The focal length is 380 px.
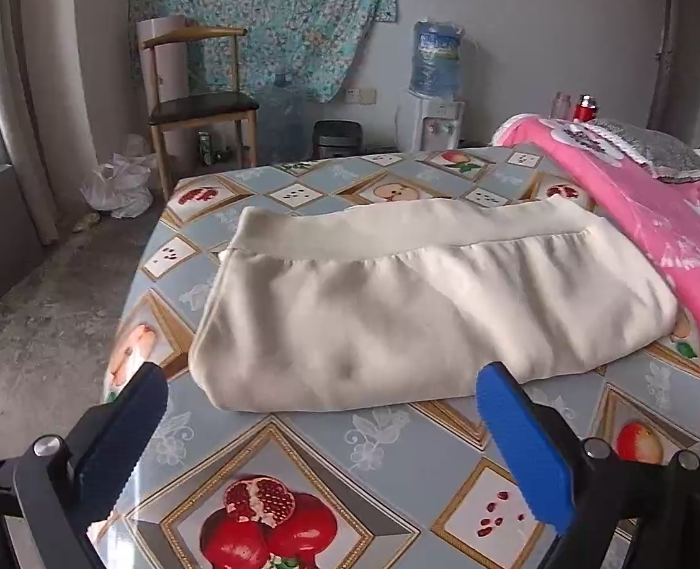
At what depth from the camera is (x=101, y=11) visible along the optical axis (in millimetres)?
1059

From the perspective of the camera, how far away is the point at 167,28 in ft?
4.257

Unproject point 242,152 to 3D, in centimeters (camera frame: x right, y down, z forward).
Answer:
(-51.6, -63.6, 171.9)

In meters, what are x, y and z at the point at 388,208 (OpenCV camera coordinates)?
(0.044, -0.086, 0.426)

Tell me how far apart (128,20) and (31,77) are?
0.622 meters

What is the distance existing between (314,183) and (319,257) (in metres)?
0.226

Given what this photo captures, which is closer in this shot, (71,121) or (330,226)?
(330,226)

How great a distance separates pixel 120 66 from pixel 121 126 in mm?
309

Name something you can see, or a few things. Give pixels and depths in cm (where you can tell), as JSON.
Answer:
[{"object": "wooden chair", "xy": [199, 106], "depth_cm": 121.3}, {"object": "cream garment", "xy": [416, 304], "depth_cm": 32.1}, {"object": "fruit-print tablecloth", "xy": [291, 472], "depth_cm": 22.6}, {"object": "water dispenser", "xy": [434, 92]}]

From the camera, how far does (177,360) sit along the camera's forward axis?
28.7 cm

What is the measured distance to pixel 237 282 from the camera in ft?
1.042

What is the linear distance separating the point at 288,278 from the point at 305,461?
0.162m

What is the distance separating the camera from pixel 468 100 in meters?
1.909

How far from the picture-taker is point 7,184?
0.852 meters

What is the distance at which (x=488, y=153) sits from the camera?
71.1cm

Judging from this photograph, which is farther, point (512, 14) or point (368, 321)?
point (512, 14)

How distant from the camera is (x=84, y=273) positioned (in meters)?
1.067

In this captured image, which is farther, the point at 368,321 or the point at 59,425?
the point at 59,425
